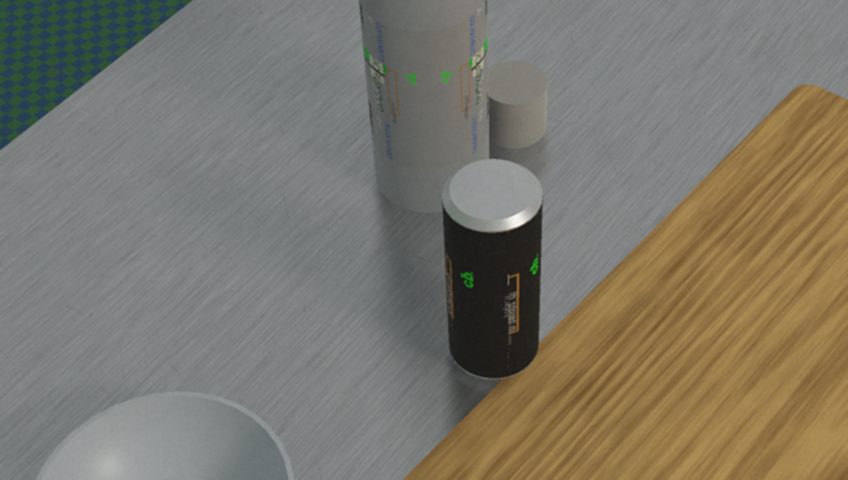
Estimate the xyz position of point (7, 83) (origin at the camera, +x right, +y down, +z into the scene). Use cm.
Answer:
(-67.2, -25.2, 232.0)

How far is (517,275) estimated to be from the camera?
0.770m

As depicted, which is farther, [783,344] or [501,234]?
[783,344]

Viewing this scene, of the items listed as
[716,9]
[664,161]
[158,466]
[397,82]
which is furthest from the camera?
[716,9]

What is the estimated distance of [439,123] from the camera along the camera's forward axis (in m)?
0.874

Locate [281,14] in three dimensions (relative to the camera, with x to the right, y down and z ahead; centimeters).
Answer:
(-10.7, -16.9, 107.7)

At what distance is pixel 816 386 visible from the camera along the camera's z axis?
0.824 m

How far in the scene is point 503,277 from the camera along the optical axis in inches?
30.19

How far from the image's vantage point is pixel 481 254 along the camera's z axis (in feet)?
2.473

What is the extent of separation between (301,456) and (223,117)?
0.959 feet

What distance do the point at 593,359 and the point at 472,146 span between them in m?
0.158

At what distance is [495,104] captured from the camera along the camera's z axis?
37.22 inches

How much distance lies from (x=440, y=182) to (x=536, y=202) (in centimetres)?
17.0

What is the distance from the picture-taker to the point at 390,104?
2.860 feet

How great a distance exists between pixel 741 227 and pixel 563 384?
0.170m

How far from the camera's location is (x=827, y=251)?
0.893 m

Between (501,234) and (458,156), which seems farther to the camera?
(458,156)
